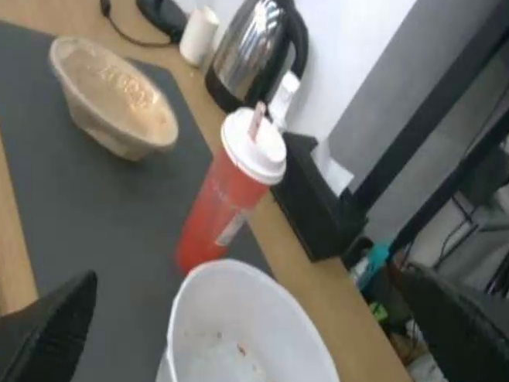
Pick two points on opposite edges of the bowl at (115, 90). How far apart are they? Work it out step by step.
Physical size ≈ 12.6 cm
Opposite edges: (83, 130), (134, 67)
Size in pixels = sqrt((134 - 83)^2 + (130 - 67)^2) = 81 px
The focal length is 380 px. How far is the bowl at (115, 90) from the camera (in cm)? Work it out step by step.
Depth = focal length * physical size / size in pixels = 380 * 12.6 / 81 = 59.1 cm
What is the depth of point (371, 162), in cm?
99.6
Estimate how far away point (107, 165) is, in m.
0.595
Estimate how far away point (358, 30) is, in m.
0.802
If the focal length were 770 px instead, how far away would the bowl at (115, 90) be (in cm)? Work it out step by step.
Depth = focal length * physical size / size in pixels = 770 * 12.6 / 81 = 119.8 cm
